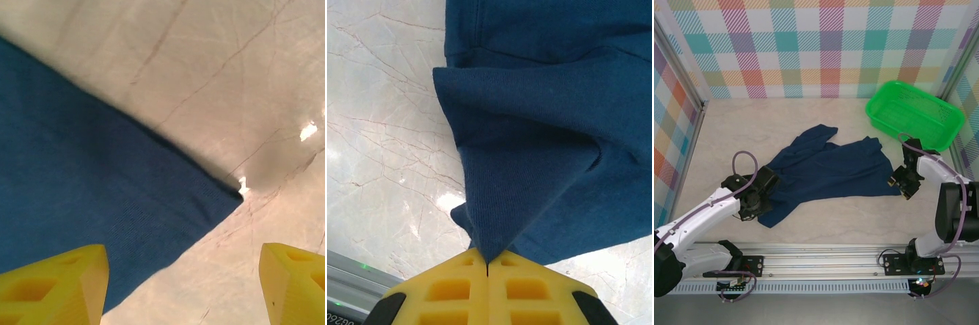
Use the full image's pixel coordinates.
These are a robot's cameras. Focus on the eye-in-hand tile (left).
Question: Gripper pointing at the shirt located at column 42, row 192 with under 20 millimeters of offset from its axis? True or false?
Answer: False

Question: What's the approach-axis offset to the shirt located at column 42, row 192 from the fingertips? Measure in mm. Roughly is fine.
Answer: 32 millimeters

